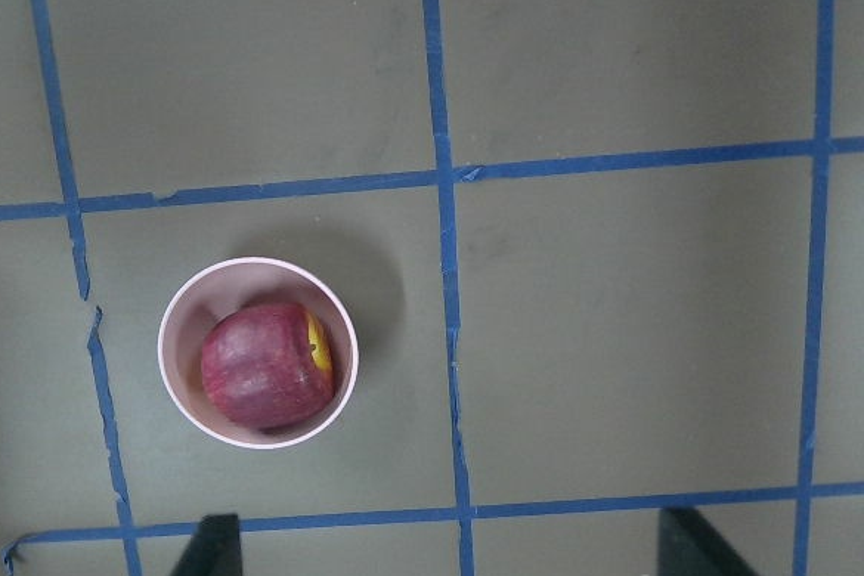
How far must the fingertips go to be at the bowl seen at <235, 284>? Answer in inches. 12.2 inches
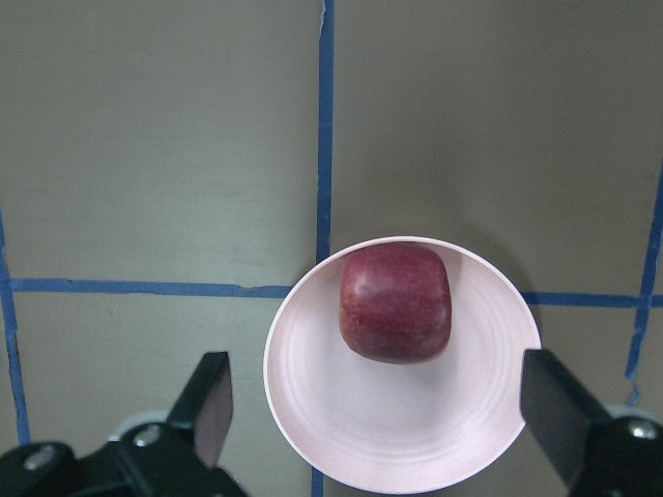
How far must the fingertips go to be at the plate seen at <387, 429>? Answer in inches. 9.6 inches
